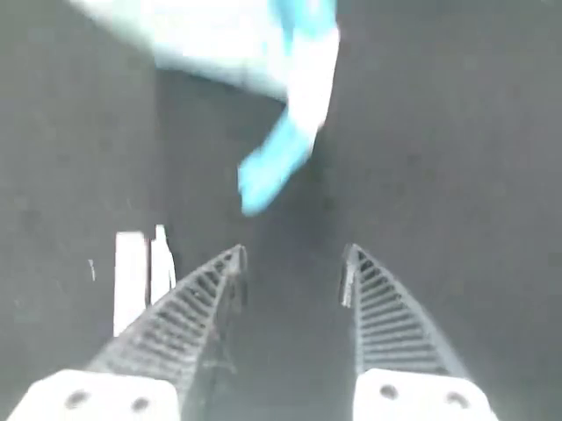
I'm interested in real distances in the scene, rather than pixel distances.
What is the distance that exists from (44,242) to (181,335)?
19.9 cm

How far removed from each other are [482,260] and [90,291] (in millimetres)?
242

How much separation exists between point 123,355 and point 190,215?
0.171 metres

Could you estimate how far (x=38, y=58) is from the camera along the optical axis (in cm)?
27.8

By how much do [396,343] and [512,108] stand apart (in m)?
0.238

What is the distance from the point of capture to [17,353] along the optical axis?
23.1 centimetres

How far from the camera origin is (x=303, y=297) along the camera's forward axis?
242 mm

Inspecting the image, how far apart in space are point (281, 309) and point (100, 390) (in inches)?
6.66

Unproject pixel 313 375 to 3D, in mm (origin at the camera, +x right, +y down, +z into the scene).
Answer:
(14, 96, 230)

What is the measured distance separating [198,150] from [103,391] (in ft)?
0.668

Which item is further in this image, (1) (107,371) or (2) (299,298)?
(2) (299,298)

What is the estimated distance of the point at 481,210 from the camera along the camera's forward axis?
254mm

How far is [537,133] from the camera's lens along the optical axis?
0.265 metres

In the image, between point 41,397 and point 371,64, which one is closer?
point 41,397

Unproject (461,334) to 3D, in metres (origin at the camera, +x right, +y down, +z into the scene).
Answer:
(0.103, 0.074, 0.236)

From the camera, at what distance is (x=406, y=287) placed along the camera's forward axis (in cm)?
24.3

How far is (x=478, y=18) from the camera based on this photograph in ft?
0.933

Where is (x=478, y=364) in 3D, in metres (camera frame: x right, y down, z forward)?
(0.110, 0.090, 0.231)

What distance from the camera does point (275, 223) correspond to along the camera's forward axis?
25.3cm

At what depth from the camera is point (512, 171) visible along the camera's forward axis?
0.259 meters
